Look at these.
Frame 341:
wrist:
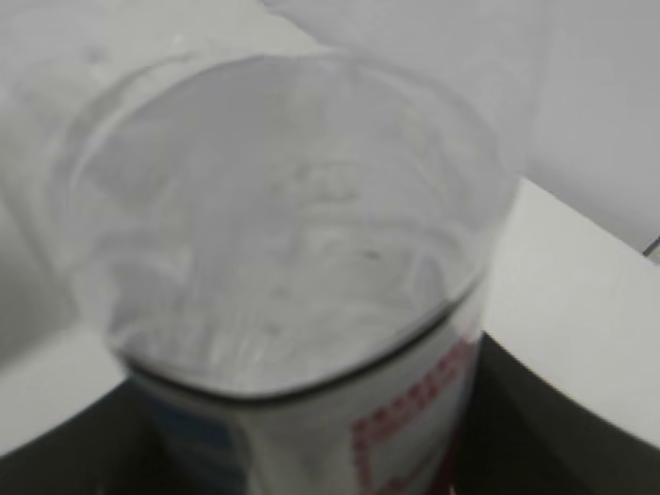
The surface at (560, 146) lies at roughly 0.352 m from the camera.
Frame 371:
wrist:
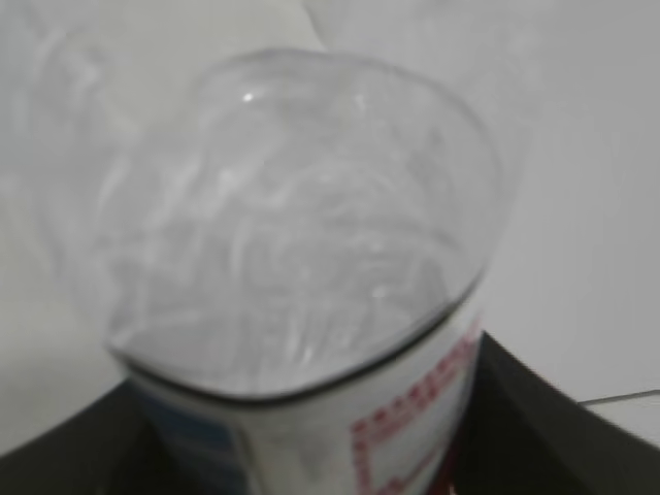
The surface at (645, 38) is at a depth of 0.308 m.
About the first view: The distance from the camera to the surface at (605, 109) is 0.325 m.
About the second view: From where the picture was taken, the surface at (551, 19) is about 0.338 m away.
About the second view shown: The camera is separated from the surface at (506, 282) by 0.353 m.
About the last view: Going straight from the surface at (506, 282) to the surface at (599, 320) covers 0.060 m.
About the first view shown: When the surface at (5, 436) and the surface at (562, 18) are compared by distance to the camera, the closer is the surface at (5, 436).
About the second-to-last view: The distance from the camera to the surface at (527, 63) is 0.333 m.
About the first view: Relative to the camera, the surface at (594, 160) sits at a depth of 0.342 m.
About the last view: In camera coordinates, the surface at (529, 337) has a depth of 0.346 m.
